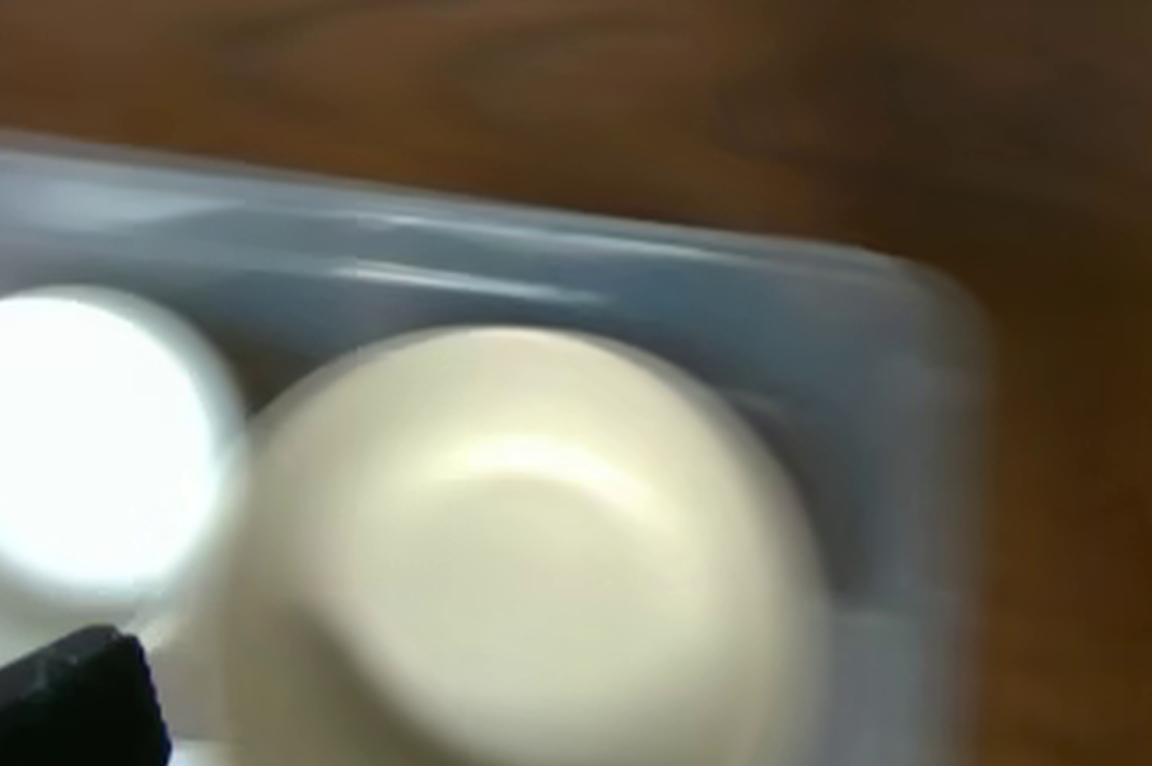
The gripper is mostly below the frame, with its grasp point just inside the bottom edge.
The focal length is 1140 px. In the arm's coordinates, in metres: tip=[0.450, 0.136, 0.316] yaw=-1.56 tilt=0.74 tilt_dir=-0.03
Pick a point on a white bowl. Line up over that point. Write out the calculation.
White bowl: at (509, 624)
Going straight down, the gripper lands at: (653, 695)
Offset right in the picture: about -0.048 m
Offset up in the picture: about 0.022 m
Picture right, in the arm's axes = (cos(yaw), sin(yaw)) = (cos(-1.56), sin(-1.56)) = (0.011, -1.000)
Picture up, in the arm's axes = (-sin(yaw), cos(yaw)) = (1.000, 0.011)
Move = offset right * picture right + offset up * picture up = -0.048 * (0.011, -1.000) + 0.022 * (1.000, 0.011) = (0.021, 0.048) m
Goal = tip + move = (0.450, 0.136) + (0.021, 0.048) = (0.471, 0.184) m
Distance to move = sqrt(0.021^2 + 0.048^2) = 0.052 m
Already lined up (within 0.02 m)? 0.052 >= 0.02, so no
